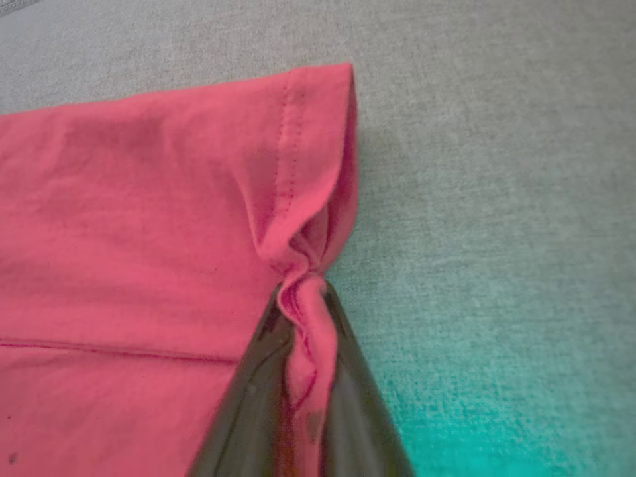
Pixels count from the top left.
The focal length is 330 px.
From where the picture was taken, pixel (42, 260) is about 4.2 in away.
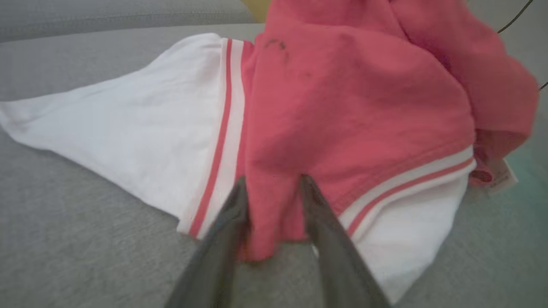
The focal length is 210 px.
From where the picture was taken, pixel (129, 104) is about 5.0 in away.
